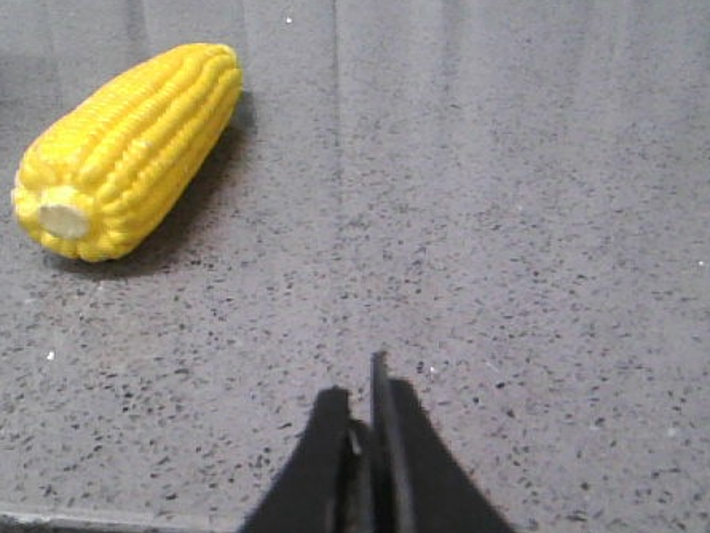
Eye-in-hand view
[request] Please report the distance between the lens and pixel (476, 466). Round it. Tell me briefly.
[reply] About 20 cm from the camera.
[request] Check the photo: how much farther is pixel (134, 141) than pixel (386, 524)? Round it. Answer in a sentence.
[reply] It's 18 cm farther away.
[request] What's the depth of pixel (581, 292) in this frame? Round it. Tell me briefly.
[reply] Roughly 27 cm.
[request] Let me know the depth of pixel (672, 415). Round it. Answer in a sentence.
[reply] The depth is 22 cm.
[request] From the camera's point of view, which is nearer: pixel (152, 359) or pixel (707, 485)? Answer in a sentence.
[reply] Pretty sure it's pixel (707, 485).
